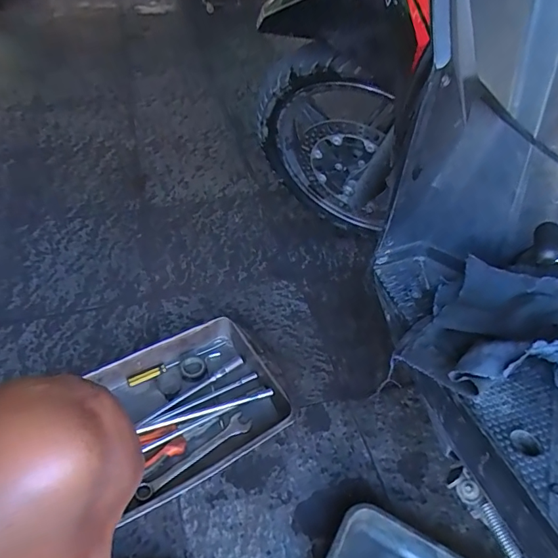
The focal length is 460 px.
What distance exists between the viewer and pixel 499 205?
1.797ft

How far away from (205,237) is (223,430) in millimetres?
474

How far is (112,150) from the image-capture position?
126.6 cm

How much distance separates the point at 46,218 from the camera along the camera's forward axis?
1.070 m

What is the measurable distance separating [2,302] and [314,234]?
666 millimetres

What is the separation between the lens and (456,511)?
0.667 meters

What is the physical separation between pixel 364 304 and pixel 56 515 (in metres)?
0.737

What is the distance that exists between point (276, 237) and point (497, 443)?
2.412 ft

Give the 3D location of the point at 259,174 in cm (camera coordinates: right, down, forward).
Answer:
(-5.3, -28.7, 124.6)

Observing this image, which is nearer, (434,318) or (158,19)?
(434,318)

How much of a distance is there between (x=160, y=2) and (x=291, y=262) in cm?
196.7

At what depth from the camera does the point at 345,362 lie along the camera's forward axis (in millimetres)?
837

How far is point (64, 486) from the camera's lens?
0.861 feet

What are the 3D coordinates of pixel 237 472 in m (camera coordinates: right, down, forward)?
(-0.063, 0.292, 0.687)

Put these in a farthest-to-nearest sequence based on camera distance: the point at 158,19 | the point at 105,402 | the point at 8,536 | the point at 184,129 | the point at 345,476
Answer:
the point at 158,19 → the point at 184,129 → the point at 345,476 → the point at 105,402 → the point at 8,536

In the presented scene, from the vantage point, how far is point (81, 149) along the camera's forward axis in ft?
4.220

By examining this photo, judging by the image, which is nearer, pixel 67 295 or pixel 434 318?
pixel 434 318

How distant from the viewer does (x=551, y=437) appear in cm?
41.1

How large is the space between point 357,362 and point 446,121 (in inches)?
19.07

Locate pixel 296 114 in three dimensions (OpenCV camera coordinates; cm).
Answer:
(3.3, -31.3, 86.6)

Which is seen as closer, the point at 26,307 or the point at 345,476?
the point at 345,476

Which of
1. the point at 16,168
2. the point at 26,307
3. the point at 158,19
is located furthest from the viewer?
the point at 158,19

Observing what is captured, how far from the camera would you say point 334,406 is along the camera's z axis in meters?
0.775
